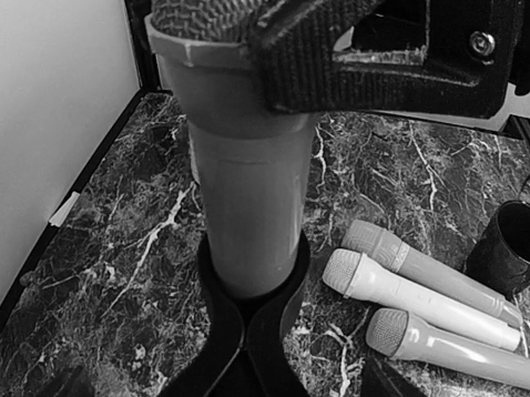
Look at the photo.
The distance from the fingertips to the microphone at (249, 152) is 62 mm.
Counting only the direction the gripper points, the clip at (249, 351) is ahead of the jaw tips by 23 mm.
